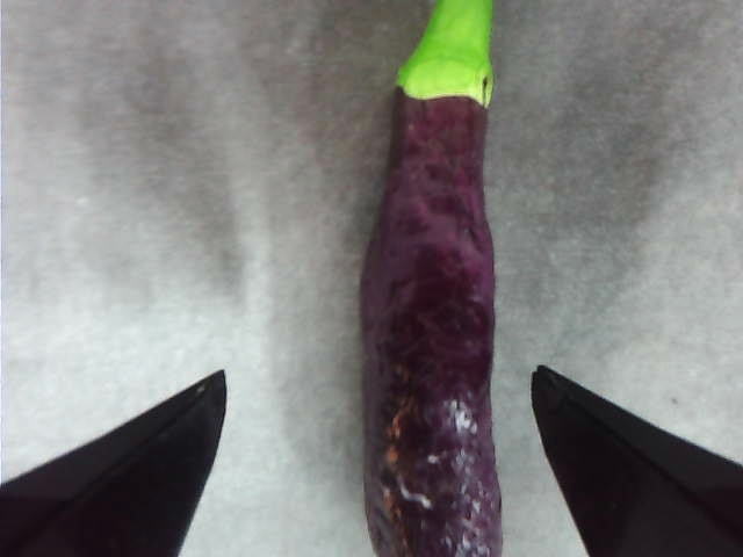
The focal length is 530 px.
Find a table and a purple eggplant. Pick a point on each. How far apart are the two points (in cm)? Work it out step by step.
Table: pixel (174, 232), depth: about 15.2 cm
Purple eggplant: pixel (432, 348), depth: about 12.2 cm
Offset across the image: about 7.7 cm
Depth offset = 15.2 - 12.2 = 3.0 cm
Total distance = sqrt(offset across the image^2 + depth offset^2) = sqrt(7.7^2 + 3.0^2) = 8.3 cm
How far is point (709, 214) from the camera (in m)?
0.158
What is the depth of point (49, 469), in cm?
8.4
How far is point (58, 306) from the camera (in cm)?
15.7
